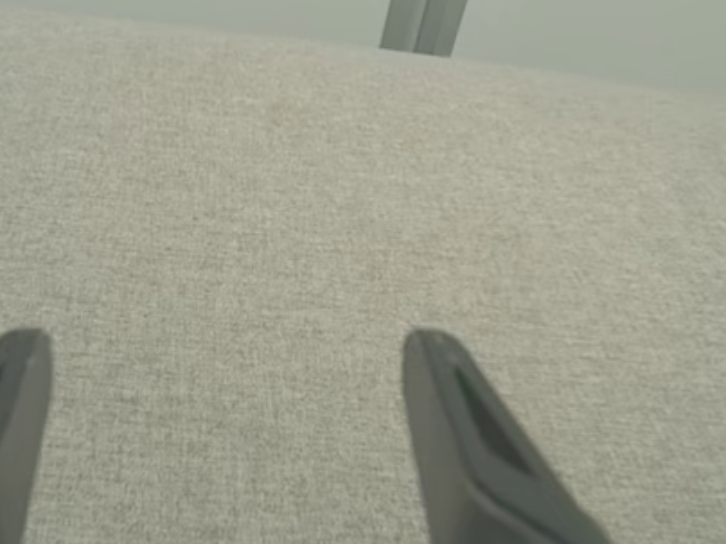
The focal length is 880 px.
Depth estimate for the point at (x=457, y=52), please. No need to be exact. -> Roughly 841 millimetres
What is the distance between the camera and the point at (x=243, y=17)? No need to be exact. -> Roughly 770 millimetres
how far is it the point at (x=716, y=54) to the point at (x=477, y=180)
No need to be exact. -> Roughly 623 millimetres
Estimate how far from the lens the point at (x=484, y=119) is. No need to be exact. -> Roughly 408 millimetres
